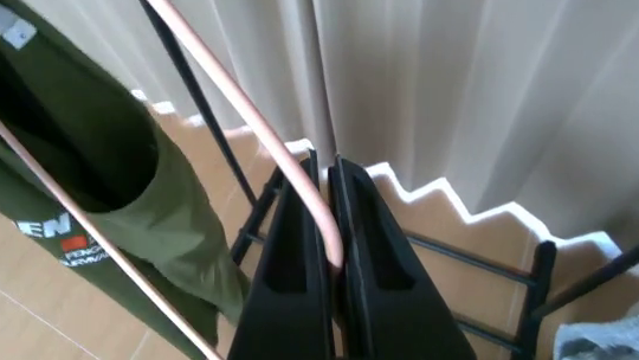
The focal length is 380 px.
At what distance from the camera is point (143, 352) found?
3.108 feet

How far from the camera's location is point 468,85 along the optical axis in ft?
2.34

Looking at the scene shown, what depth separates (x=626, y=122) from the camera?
67.9 cm

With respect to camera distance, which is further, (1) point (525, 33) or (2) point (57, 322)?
(2) point (57, 322)

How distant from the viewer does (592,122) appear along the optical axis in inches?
27.37

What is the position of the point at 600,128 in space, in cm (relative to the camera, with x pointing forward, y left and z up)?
(70.2, -49.4, 9.0)

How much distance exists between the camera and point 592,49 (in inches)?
22.98

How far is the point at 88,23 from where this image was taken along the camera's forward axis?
89.2 cm

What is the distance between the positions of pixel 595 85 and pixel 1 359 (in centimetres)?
149.8

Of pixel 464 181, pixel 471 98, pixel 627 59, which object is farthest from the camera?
pixel 464 181

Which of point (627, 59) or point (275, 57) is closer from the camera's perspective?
point (627, 59)

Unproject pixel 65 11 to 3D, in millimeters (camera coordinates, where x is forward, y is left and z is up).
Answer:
(878, 603, 401)

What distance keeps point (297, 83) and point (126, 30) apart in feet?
1.41

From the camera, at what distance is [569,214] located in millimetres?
902

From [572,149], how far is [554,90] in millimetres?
165

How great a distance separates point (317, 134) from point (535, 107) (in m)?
0.50

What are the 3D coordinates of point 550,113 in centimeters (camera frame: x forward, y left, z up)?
(71.6, -41.6, 12.0)

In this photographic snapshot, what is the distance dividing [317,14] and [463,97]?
311 mm

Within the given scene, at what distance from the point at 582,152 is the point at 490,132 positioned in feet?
0.55

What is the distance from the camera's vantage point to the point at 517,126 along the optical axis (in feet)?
2.57

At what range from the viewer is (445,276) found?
36.98 inches

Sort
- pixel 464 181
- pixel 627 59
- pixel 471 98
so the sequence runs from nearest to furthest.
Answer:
pixel 627 59 → pixel 471 98 → pixel 464 181

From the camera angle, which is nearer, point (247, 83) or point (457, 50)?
point (457, 50)
